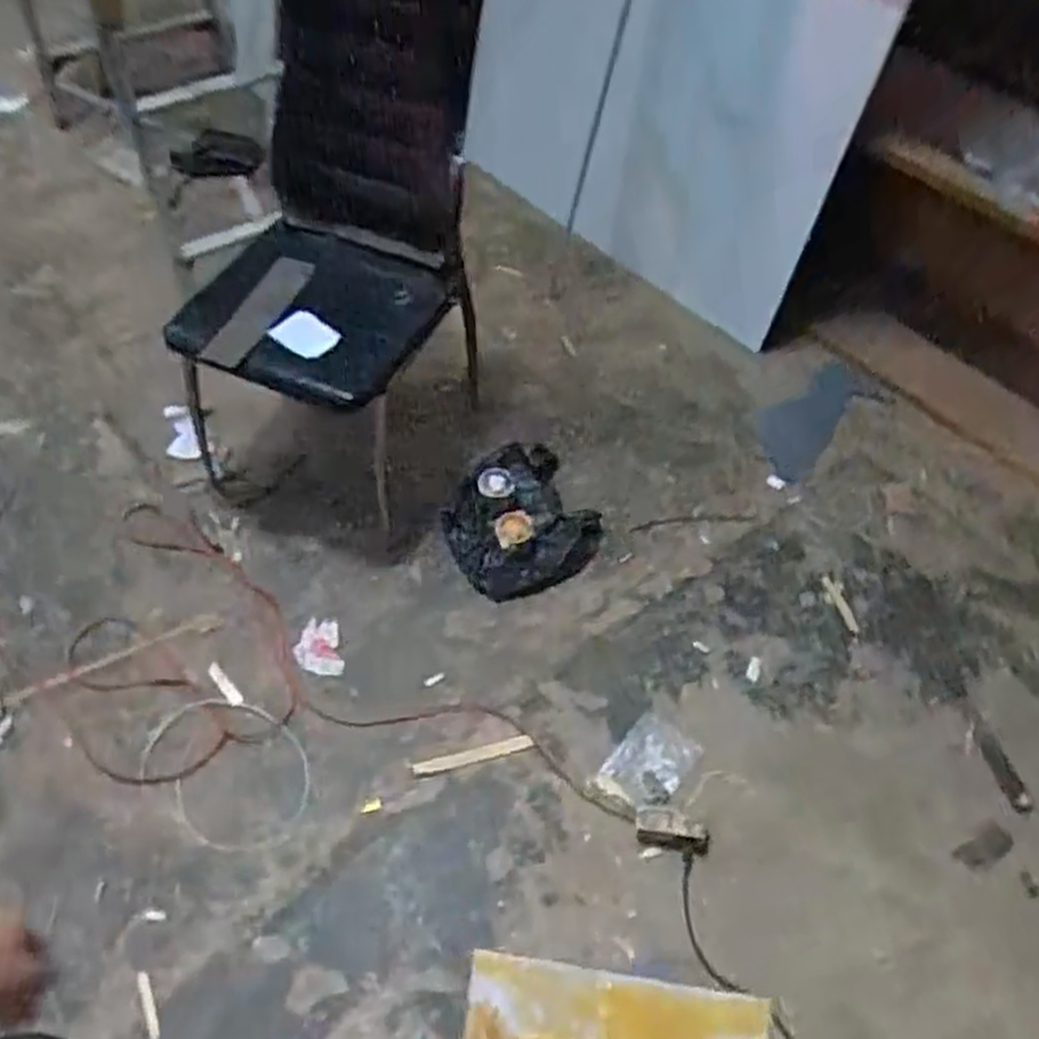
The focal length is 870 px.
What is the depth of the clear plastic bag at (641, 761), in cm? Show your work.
Endpoints: (677, 727), (622, 802)
True size ≈ 15.9 cm
Size in the image = √((677 - 622)² + (802 - 727)²) = 93 px
Distance = focal length × true size / size in the image = 870 × 15.9 / 93 = 148.7 cm
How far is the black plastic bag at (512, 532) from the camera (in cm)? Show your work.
Endpoints: (474, 464), (563, 582)
True size ≈ 29.9 cm
Size in the image = √((563 - 474)² + (582 - 464)²) = 148 px
Distance = focal length × true size / size in the image = 870 × 29.9 / 148 = 175.8 cm
